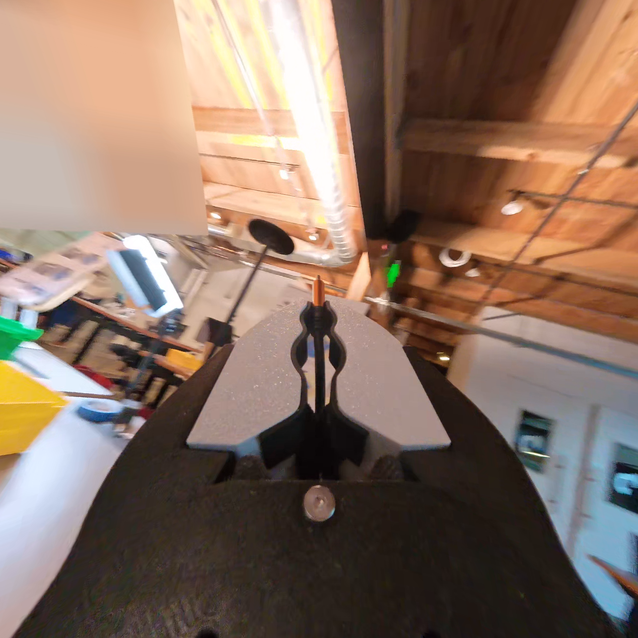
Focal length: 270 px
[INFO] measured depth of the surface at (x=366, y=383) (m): 0.08
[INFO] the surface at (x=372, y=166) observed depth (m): 2.05
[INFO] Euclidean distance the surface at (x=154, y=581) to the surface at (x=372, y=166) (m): 2.39
